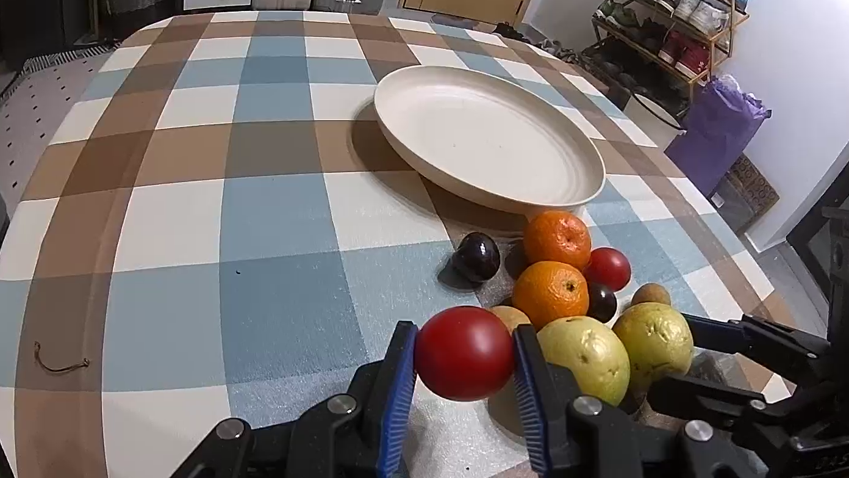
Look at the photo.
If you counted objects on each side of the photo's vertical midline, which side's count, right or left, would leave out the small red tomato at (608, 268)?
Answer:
left
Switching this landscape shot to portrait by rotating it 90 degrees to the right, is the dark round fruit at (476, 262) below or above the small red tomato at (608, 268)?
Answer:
above
